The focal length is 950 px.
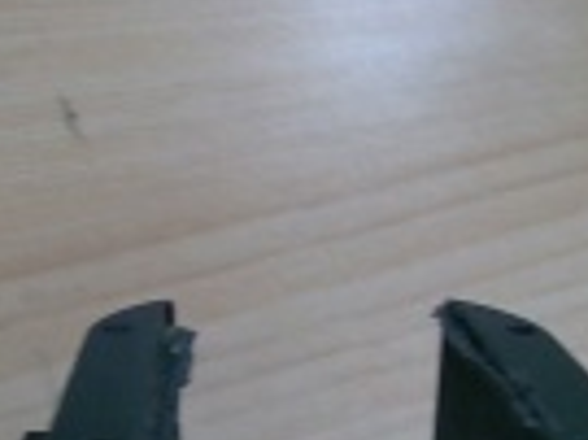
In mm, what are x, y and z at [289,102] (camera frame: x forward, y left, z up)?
(235, 2, 28)

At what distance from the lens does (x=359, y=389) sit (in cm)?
18.3

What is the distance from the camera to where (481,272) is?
0.208 m

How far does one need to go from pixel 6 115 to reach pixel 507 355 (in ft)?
0.517

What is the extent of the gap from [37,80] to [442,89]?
0.101 meters

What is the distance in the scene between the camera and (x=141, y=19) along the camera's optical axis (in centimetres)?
24.8

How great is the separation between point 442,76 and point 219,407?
0.115m

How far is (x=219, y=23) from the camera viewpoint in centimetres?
25.1

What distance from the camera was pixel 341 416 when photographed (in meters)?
0.179

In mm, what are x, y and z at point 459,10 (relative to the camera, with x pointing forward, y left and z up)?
(270, -44, 56)

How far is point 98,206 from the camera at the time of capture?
204mm

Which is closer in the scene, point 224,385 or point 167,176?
point 224,385

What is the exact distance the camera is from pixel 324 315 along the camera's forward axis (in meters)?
0.194

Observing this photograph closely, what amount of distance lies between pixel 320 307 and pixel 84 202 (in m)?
0.056

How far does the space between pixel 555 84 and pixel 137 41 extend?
108 mm

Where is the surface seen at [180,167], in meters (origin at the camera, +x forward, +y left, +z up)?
(0.215, 0.026, 0.011)

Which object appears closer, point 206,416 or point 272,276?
point 206,416

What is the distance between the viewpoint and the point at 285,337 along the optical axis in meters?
0.189

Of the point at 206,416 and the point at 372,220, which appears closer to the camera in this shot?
the point at 206,416

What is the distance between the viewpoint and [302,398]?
0.590ft
